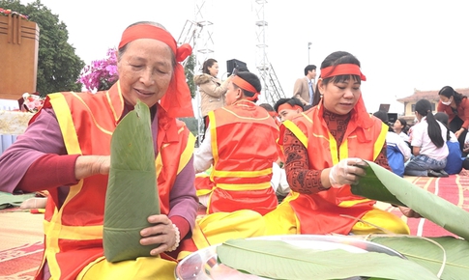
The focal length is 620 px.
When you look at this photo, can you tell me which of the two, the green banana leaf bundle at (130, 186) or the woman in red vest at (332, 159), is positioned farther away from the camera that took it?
the woman in red vest

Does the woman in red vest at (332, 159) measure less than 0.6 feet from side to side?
nope

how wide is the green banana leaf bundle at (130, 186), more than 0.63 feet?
nope

